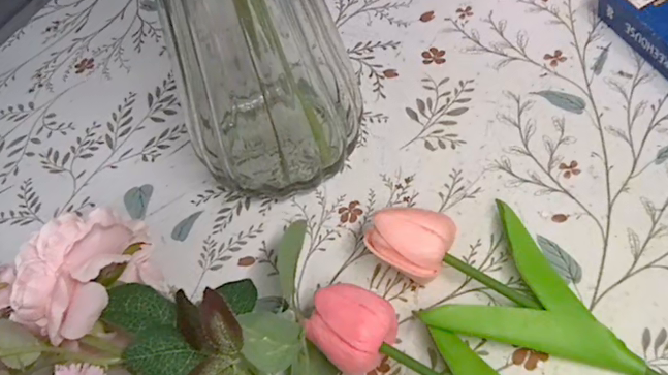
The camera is 31 centimetres above the tabletop.
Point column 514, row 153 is 0 centimetres above the tabletop.
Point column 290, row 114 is 6 centimetres above the tabletop.
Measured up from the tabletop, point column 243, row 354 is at 3 centimetres.
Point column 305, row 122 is 5 centimetres above the tabletop.
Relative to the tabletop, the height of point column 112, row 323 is 3 centimetres.
